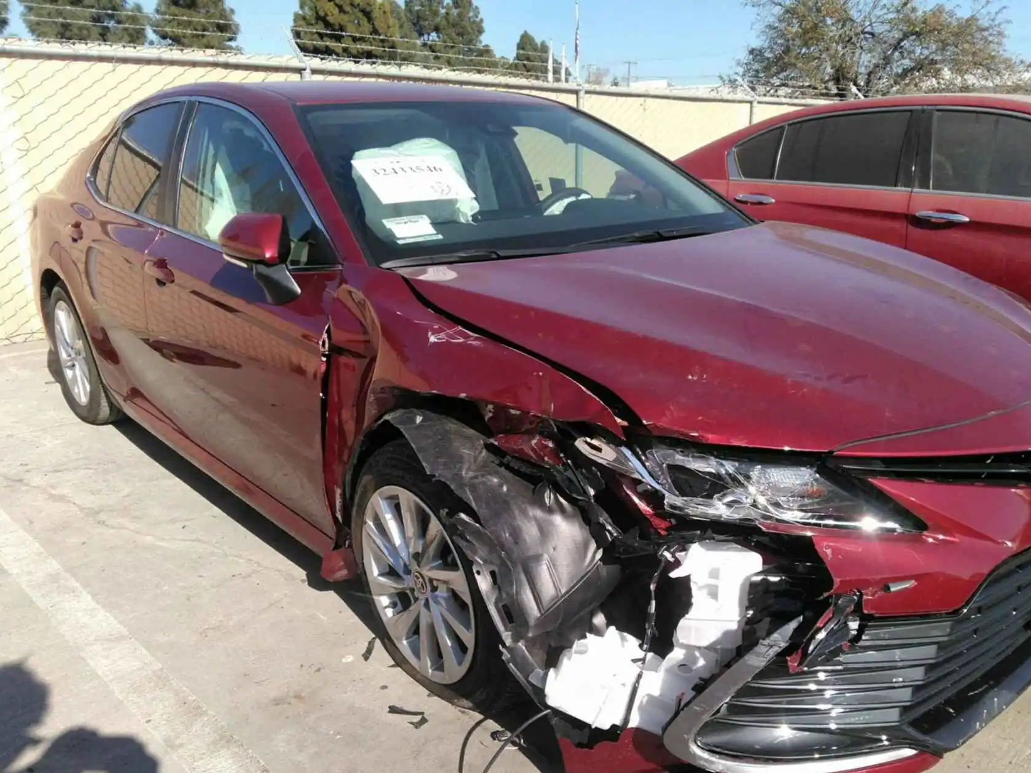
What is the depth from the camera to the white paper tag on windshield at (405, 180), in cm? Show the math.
Edges: (359, 183), (463, 176)
Physical size across the view ≈ 32.2 cm
Size in the image = √((463 - 359)² + (183 - 176)²) = 104 px
Focal length ≈ 920 px
Distance = focal length × physical size / size in the image = 920 × 32.2 / 104 = 284.8 cm
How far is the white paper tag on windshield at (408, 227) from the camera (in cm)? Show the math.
Edges: (382, 220), (442, 236)
Physical size across the view ≈ 18.2 cm
Size in the image = √((442 - 382)² + (236 - 220)²) = 62 px
Distance = focal length × physical size / size in the image = 920 × 18.2 / 62 = 270.1 cm
